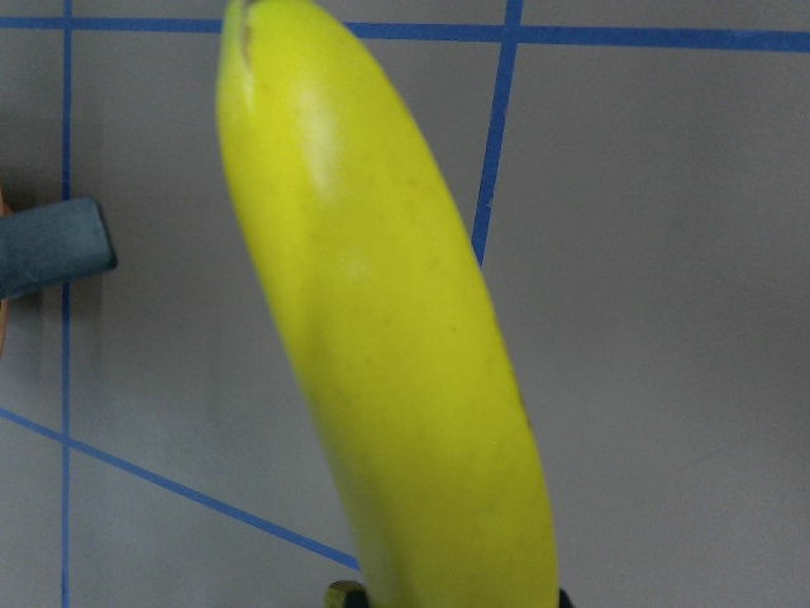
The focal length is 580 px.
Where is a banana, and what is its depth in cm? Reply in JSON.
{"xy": [356, 234], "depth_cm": 9.4}
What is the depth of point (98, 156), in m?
0.52
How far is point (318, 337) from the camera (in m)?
0.10
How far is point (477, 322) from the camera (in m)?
0.10
